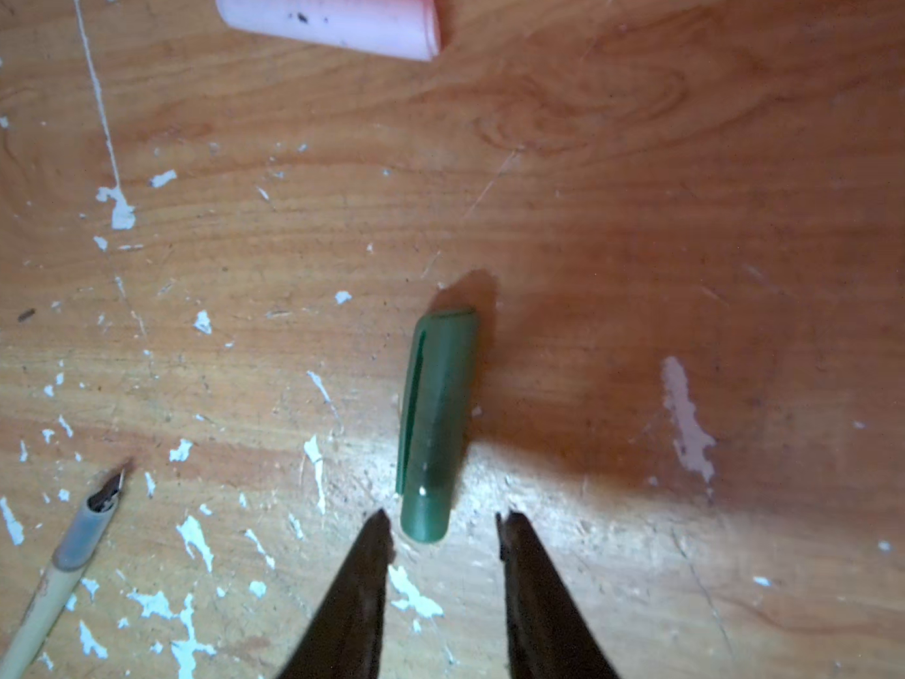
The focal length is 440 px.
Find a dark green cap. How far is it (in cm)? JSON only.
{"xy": [431, 420], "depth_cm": 10.8}
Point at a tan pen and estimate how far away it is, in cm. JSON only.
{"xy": [75, 550], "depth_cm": 15.6}
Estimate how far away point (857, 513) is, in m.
0.09
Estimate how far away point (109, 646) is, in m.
0.17
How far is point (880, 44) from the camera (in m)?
0.08
